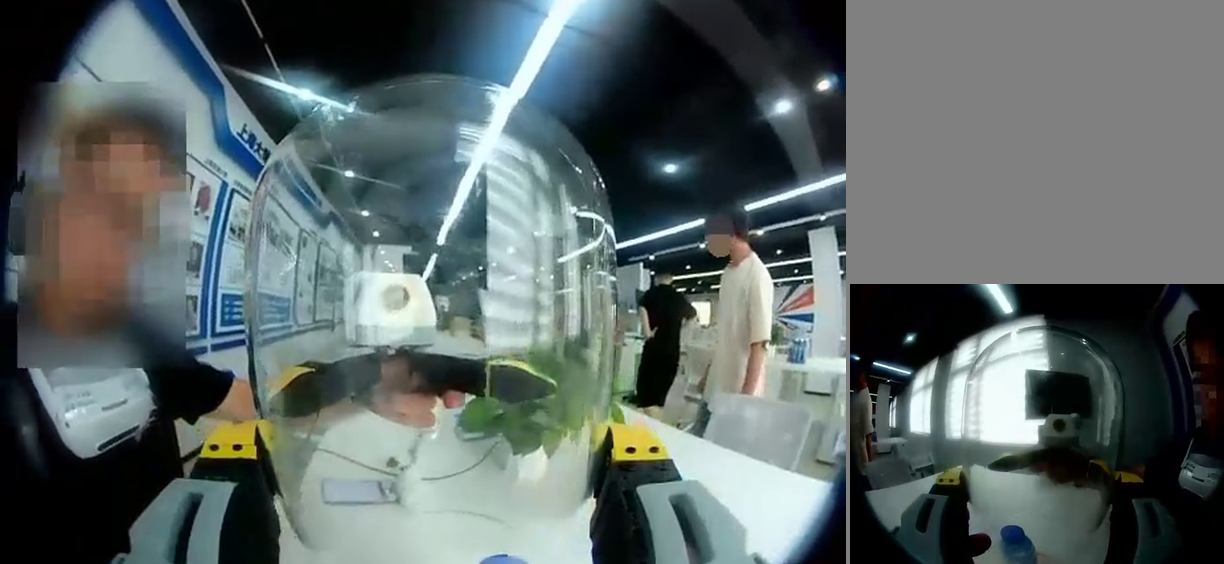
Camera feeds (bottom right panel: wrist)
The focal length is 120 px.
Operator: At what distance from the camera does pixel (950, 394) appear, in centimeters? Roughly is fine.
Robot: 173
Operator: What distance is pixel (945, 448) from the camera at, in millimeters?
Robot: 1695
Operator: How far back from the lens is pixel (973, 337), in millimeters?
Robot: 1712
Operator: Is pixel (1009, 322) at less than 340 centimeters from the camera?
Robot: yes
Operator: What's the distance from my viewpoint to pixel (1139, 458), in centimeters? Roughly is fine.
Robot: 96
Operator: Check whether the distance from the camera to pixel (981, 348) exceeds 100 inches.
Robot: no
